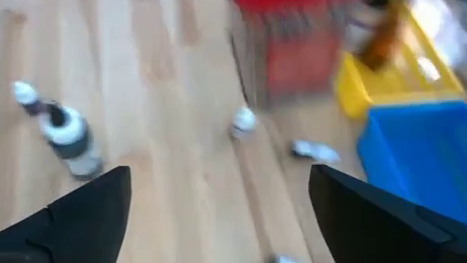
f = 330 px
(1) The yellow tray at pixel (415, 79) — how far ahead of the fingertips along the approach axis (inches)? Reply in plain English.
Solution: Looking down the gripper's axis, the fingertips are behind the yellow tray at pixel (415, 79) by 11.4 inches.
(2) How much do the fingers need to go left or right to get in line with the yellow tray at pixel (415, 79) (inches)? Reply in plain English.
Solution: Taken left-right from the claw, the yellow tray at pixel (415, 79) is located 9.8 inches to the right.
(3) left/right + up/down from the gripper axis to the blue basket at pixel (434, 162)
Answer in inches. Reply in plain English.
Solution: In the gripper's frame, pointing the fingers straight at the blue basket at pixel (434, 162) calls for a shift of 9.7 inches to the right and 4.1 inches down.
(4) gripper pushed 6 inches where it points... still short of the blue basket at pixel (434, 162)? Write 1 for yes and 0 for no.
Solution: 1
